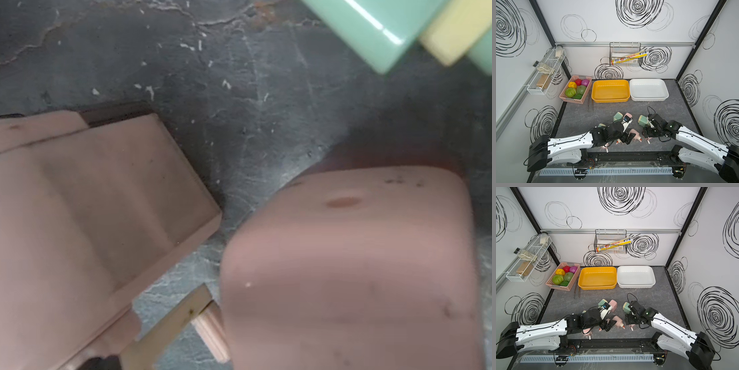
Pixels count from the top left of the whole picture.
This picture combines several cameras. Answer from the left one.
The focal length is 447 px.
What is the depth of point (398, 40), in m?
0.08
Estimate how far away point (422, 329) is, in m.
0.08
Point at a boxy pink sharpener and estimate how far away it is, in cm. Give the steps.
Pixel: (355, 315)
Edges: (232, 362), (483, 343)
Apparent span = √((483 - 232)² + (362 - 343)²) = 252 px
Real span ≈ 4.9 cm
Distance = focal length · real span / apparent span = 447 · 4.9 / 252 = 8.7 cm
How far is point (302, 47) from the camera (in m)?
0.16
